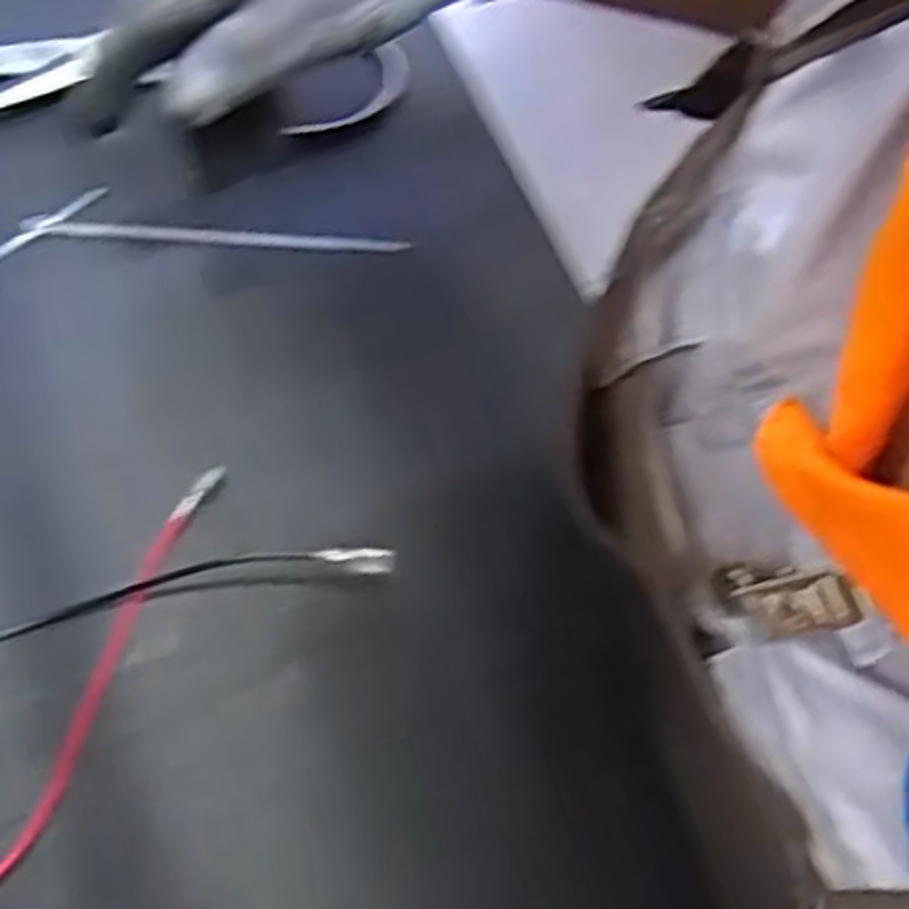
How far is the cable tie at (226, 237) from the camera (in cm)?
43.7
